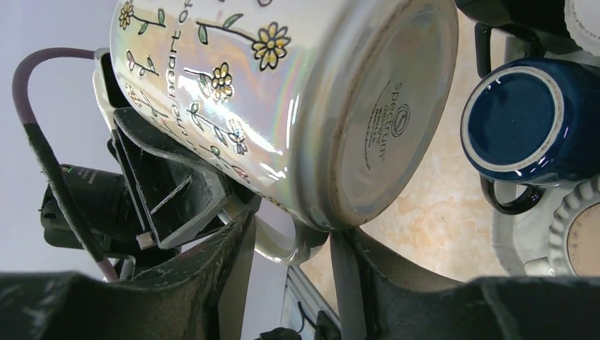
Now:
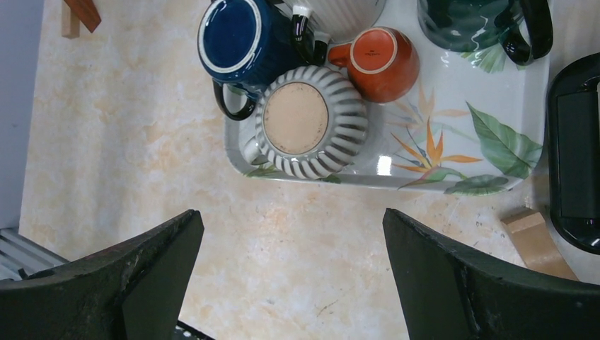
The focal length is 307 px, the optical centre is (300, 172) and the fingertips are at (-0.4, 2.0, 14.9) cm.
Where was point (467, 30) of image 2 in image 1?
out of view
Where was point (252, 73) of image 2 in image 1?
[548, 171]
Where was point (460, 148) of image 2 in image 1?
out of view
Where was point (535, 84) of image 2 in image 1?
out of view
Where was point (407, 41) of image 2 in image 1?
out of view
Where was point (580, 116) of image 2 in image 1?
out of view
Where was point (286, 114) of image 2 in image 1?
out of view
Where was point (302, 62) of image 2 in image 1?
out of view
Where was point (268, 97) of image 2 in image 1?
[577, 211]
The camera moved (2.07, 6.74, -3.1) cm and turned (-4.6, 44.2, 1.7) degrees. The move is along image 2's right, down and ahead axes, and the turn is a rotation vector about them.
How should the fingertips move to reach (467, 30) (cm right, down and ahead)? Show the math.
Same point in image 1: out of view, so can't triangulate
Estimated depth ≈ 23.1 cm
Right of the camera ≈ 12.7 cm
Down from the camera ≈ -10.8 cm
From the fingertips = (right, down, depth) - fingertips = (12.7, -10.8, 23.1) - (-0.4, 2.0, 14.9) = (13.1, -12.8, 8.2) cm
Would closing now pinch that exact spot? no
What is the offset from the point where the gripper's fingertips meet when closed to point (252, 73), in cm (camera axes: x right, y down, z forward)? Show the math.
Same point in image 1: (548, 171)
Lens distortion: small
Corrected for the turn = (548, 171) rotated by (4.6, -44.2, -1.7) degrees = (271, 145)
Shift in y = 145 - 73 = 72 px
Pixels from centre = 145 - 172 = -27 px
Depth = (focal length · move down - pixels from centre · move ahead) / shift = (307 · 6.74 - (-27) · (-3.1)) / 72 = (2069.18 - 83.7) / 72 = 1985.48 / 72 = 27.6 cm
Right of the camera = (x - centre x) · depth / focal length = (252 - 300) · 27.6 / 307 = -4.3 cm
Down from the camera = (y - centre y) · depth / focal length = (73 - 172) · 27.6 / 307 = -8.9 cm
From the fingertips = (right, down, depth) - fingertips = (-4.3, -8.9, 27.6) - (-0.4, 2.0, 14.9) = (-3.9, -10.9, 12.7) cm
Would closing now pinch that exact spot? no
